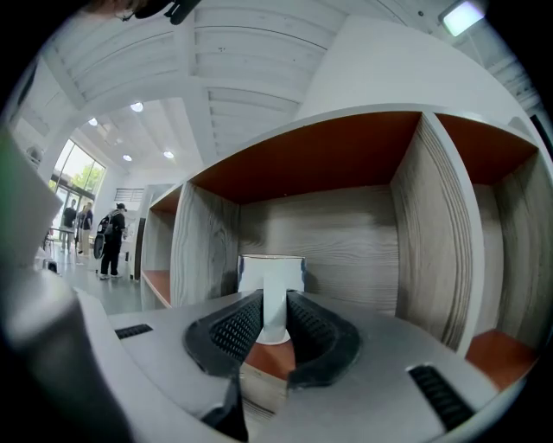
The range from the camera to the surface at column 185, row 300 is 6.5 inches.
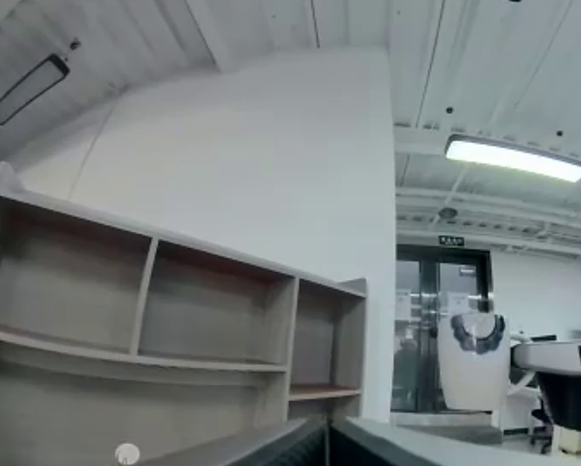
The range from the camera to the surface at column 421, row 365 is 117.0 inches.
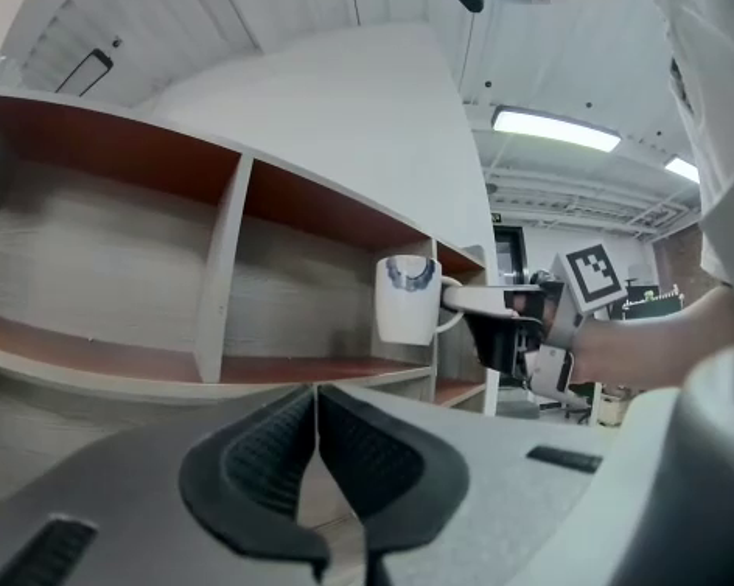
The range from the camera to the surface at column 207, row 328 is 6.4 inches.
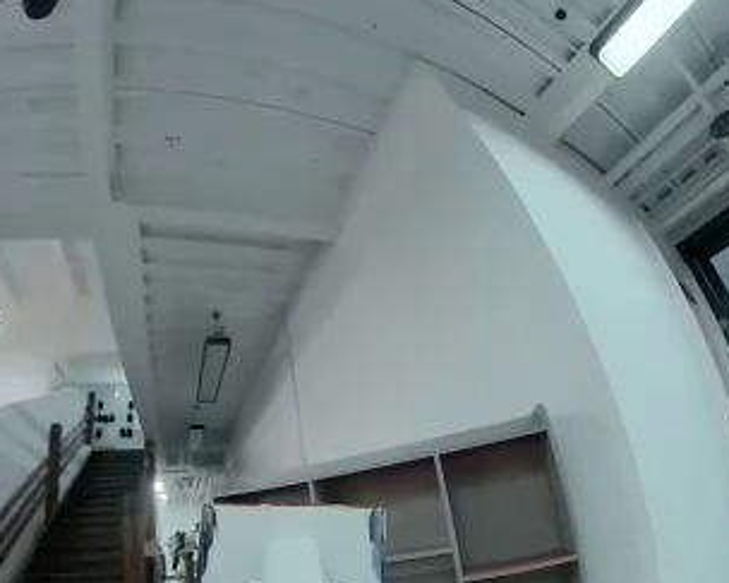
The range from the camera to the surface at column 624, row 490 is 25.0 inches.
